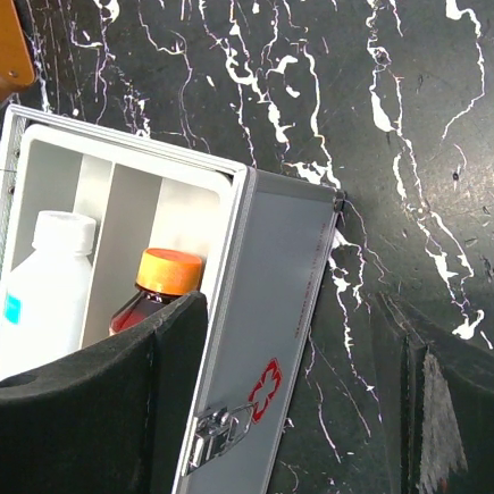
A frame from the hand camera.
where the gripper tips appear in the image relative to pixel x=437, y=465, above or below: Above
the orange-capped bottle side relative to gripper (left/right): Left
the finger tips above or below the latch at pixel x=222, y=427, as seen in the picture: Above
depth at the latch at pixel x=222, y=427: 23.6 cm
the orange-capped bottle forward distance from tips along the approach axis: 4.2 cm
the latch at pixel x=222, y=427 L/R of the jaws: Left
